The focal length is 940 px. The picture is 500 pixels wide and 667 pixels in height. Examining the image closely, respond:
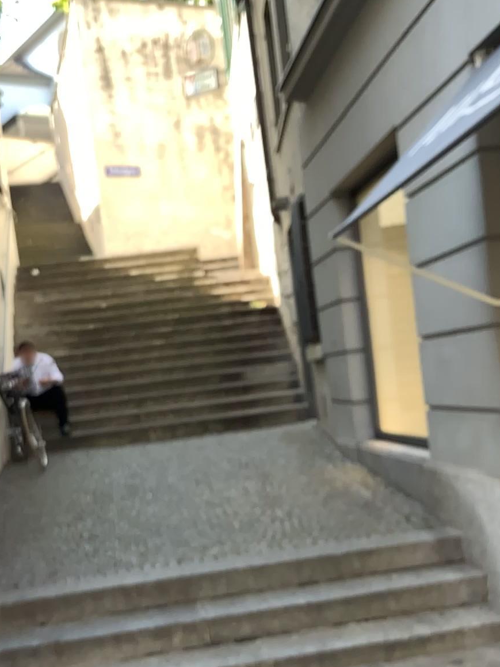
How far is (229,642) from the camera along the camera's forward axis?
444 centimetres

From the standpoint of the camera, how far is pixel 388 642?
440 centimetres

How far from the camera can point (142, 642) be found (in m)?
4.40

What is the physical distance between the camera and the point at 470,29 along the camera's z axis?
4.28 meters

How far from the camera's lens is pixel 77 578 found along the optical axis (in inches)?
186

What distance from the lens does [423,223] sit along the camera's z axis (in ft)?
15.4
